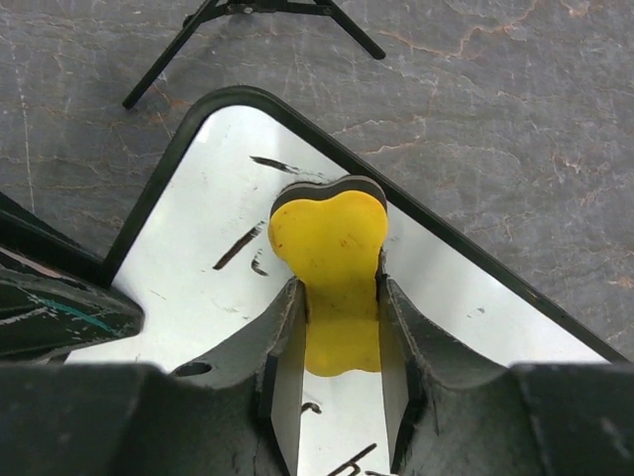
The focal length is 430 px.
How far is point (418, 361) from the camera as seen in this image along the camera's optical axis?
0.077m

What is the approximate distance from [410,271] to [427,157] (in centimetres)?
20.6

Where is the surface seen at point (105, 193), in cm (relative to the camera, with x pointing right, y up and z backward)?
(-12.5, 2.6, -26.4)

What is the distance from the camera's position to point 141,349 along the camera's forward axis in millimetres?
179

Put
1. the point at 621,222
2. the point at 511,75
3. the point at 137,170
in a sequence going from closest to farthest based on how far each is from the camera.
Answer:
the point at 137,170, the point at 511,75, the point at 621,222

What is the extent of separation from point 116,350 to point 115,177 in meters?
0.126

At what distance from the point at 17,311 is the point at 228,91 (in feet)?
0.317

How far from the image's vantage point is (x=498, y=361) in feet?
0.560

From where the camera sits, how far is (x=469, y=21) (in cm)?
36.9

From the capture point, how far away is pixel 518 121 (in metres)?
0.375

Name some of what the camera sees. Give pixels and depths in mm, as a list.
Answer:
- yellow eraser (329, 236): 133 mm

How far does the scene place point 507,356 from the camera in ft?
0.559

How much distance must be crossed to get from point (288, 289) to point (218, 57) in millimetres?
222

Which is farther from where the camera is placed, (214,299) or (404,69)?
(404,69)

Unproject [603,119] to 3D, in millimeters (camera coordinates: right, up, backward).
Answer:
(292, 121, -413)

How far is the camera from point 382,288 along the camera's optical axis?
0.433 ft

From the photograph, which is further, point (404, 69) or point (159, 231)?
point (404, 69)

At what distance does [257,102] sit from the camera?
13.4 centimetres
